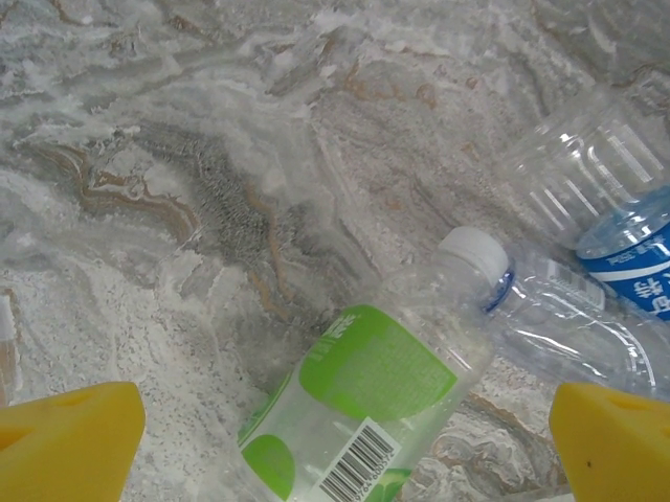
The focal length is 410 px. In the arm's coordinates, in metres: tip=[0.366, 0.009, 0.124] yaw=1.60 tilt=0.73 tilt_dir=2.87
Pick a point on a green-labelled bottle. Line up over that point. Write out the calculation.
Green-labelled bottle: pixel (377, 397)
Where the gripper would land: (303, 386)
Offset right in the picture ≈ 0.025 m
Offset up in the picture ≈ -0.004 m
Picture right, in the arm's axes = (cos(yaw), sin(yaw)) = (cos(1.60), sin(1.60)) = (-0.029, 1.000)
Picture up, in the arm's axes = (-sin(yaw), cos(yaw)) = (-1.000, -0.029)
Move = offset right * picture right + offset up * picture up = 0.025 * (-0.029, 1.000) + (-0.004) * (-1.000, -0.029) = (0.003, 0.025) m
Target = tip + move = (0.366, 0.009) + (0.003, 0.025) = (0.369, 0.034) m
Distance to move = sqrt(0.003^2 + 0.025^2) = 0.025 m
Lined up before the move (within 0.02 m)? 0.025 >= 0.02, so no
